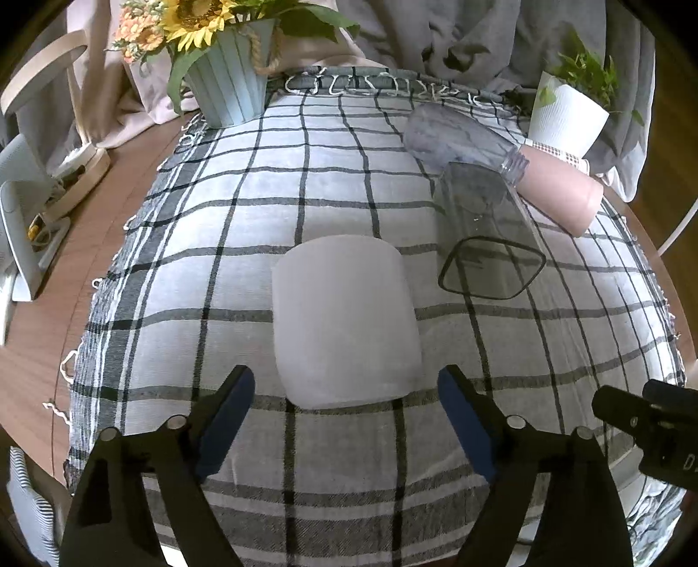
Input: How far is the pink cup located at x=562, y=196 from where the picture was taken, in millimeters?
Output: About 195 millimeters
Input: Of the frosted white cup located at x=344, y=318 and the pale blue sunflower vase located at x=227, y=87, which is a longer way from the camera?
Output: The pale blue sunflower vase
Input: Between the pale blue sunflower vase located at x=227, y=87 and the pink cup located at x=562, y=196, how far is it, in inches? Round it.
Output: About 17 inches
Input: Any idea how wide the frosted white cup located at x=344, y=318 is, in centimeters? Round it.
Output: About 6 centimeters
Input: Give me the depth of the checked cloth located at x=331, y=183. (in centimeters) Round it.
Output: About 23 centimeters
